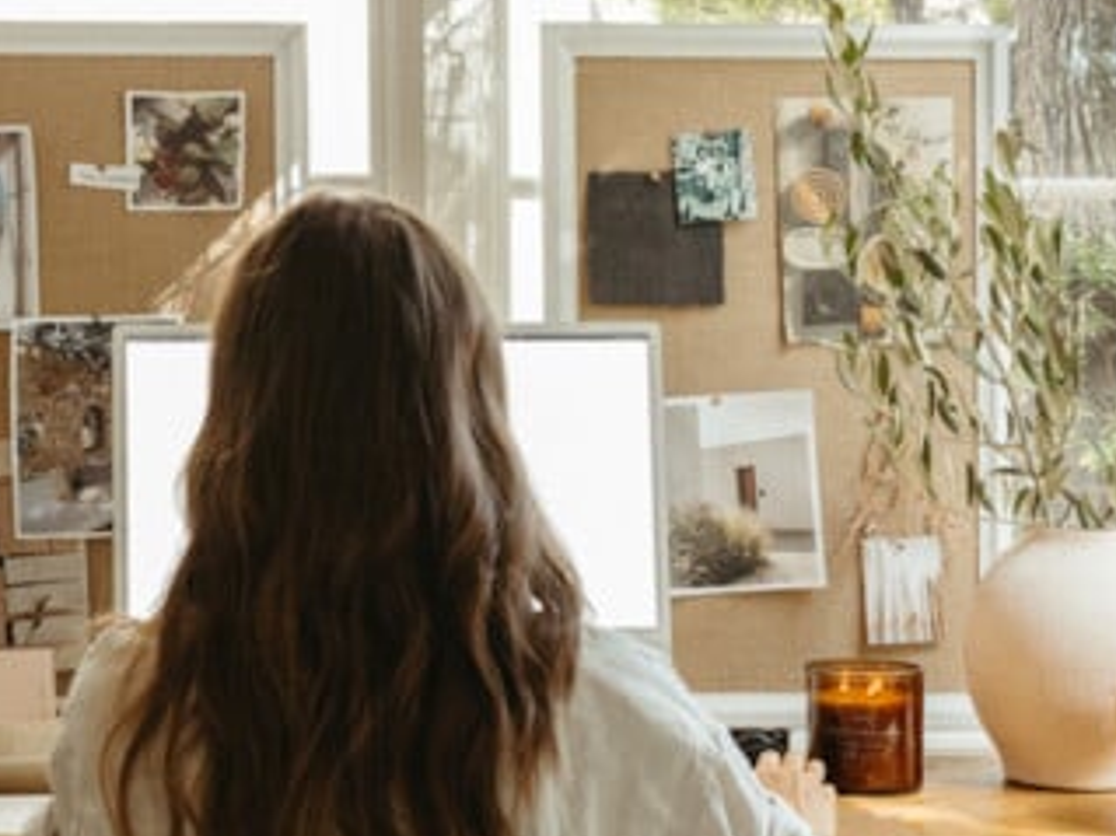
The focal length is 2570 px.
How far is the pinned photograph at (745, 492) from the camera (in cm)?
278.3
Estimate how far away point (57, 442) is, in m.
2.73
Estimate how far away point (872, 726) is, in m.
2.54
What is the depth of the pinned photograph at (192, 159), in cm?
275.0
